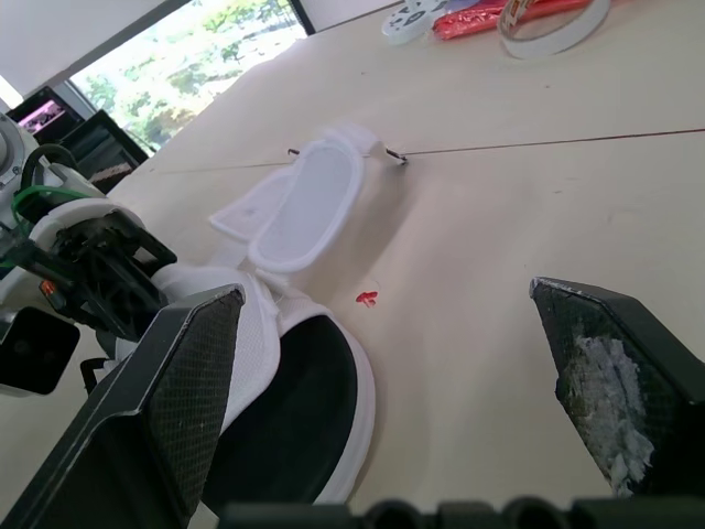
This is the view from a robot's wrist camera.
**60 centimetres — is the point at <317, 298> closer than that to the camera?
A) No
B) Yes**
B)

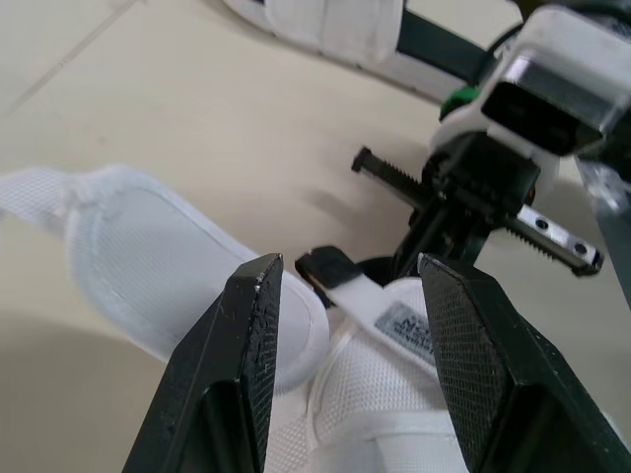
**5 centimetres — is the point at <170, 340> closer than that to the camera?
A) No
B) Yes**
A)

